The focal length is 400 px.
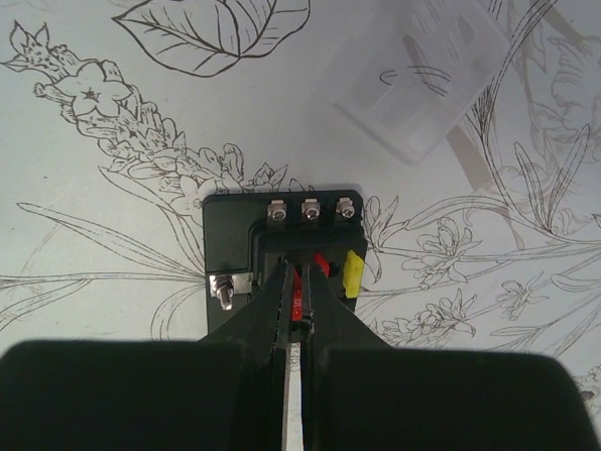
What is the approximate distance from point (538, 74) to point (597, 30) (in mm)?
30

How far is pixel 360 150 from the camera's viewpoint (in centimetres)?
17.1

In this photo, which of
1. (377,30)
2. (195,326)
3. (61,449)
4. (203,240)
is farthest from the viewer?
(195,326)

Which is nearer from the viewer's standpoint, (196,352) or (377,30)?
(196,352)

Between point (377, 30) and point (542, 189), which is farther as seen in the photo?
point (542, 189)

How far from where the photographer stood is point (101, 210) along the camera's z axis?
15.5cm

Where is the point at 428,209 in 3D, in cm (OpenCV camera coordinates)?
(6.4, -0.8, 19.7)

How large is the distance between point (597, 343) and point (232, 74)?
1.117 ft

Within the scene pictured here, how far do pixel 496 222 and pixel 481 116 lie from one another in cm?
6.4

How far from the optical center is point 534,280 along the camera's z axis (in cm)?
24.8

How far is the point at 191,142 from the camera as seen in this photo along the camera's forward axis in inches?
5.94

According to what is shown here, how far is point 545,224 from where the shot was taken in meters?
0.225

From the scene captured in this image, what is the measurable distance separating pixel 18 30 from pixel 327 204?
4.83 inches

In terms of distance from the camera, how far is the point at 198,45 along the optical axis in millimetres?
135

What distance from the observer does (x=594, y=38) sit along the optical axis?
17.4 centimetres

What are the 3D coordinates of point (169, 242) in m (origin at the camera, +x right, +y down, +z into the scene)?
(-0.056, 0.007, 0.169)

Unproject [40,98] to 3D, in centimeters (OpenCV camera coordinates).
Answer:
(-8.7, -4.2, 13.1)

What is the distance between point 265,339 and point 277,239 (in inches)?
3.41

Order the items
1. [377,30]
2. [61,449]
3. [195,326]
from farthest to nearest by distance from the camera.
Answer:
[195,326]
[377,30]
[61,449]

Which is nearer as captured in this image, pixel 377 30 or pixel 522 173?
pixel 377 30

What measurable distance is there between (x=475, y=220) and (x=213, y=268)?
137mm

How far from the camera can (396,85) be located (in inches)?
6.33

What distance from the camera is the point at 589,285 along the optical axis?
266 mm
